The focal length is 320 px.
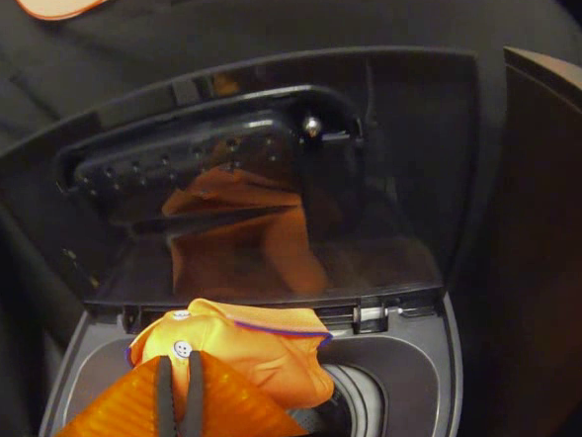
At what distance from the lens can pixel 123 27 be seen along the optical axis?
398 mm

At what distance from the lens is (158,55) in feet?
1.471

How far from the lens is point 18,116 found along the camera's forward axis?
0.451m

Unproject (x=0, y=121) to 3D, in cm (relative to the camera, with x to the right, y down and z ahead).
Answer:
(-58.4, -25.2, 42.8)

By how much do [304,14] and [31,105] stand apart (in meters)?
0.585

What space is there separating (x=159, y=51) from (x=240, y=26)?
15.1 centimetres

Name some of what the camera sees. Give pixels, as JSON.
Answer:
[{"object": "washing machine lid", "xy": [231, 188]}, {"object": "orange garment", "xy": [245, 344]}]

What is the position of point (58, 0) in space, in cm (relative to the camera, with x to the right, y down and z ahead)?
(-36.1, -47.6, 32.3)

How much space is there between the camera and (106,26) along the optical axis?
39.0cm

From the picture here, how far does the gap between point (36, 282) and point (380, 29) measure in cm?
89.2

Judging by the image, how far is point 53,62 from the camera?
41.8 cm

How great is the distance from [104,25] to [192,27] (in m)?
0.164

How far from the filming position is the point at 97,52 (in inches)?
16.67

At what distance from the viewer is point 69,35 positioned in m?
0.385

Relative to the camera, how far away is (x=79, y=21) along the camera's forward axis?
36.9 cm
